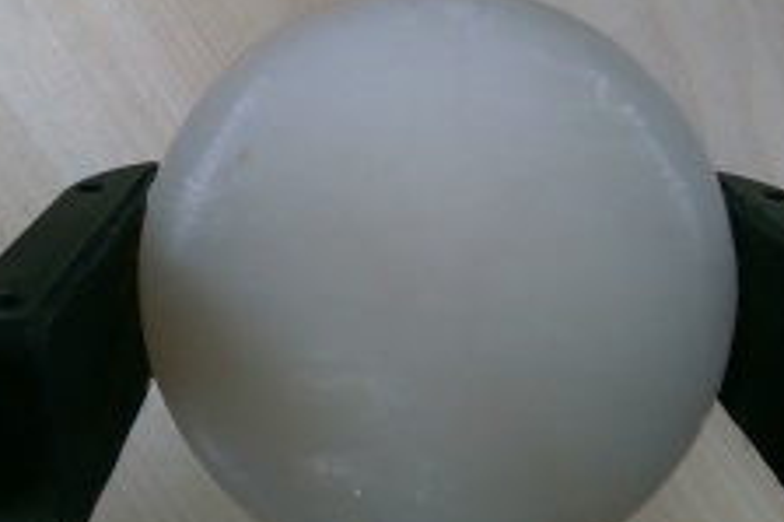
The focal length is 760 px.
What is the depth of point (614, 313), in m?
0.076
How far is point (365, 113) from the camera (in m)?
0.076
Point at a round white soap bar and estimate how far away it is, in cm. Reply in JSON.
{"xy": [435, 250], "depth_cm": 7.6}
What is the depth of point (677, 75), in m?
0.181
